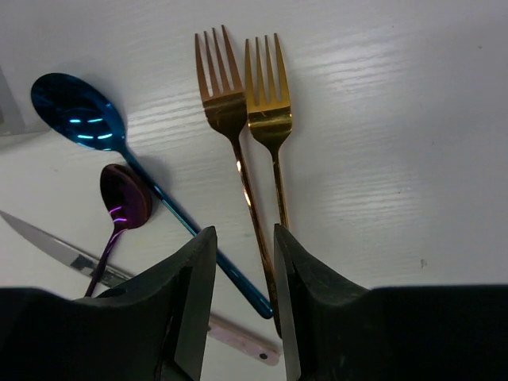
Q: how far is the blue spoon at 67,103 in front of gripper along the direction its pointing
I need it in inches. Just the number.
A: 3
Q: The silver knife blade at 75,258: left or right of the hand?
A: left
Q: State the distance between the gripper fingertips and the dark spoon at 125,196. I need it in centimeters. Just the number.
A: 9
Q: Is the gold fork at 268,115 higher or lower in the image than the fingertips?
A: Higher
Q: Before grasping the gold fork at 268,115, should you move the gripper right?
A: Yep
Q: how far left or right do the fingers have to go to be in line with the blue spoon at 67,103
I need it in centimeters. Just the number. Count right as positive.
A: -10
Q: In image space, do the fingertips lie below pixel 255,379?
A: Nope
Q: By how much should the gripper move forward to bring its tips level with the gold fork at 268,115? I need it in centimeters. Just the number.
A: 6
